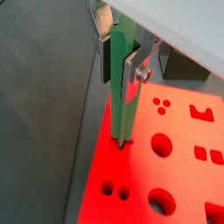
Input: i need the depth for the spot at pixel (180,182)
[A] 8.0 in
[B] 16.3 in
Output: A
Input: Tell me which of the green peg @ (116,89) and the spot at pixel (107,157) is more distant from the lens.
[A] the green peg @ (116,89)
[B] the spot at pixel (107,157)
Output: B
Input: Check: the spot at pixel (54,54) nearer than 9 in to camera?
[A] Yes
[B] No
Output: B
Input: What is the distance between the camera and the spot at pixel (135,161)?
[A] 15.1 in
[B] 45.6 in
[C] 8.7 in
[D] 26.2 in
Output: C
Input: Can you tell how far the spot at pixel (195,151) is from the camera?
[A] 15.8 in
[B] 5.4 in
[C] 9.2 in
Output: C
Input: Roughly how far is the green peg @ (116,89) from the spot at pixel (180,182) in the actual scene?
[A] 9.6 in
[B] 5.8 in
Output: B
